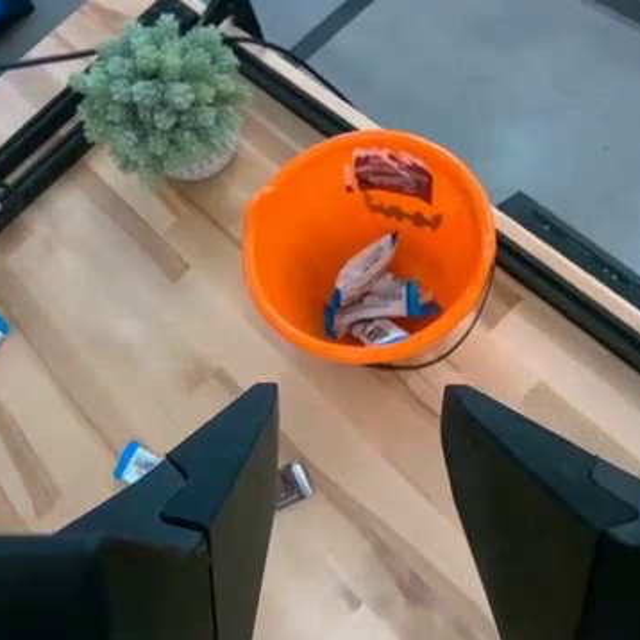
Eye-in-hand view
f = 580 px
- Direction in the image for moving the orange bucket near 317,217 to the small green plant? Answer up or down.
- up
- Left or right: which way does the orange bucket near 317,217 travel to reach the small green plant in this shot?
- left
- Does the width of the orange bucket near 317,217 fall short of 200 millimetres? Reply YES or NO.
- YES
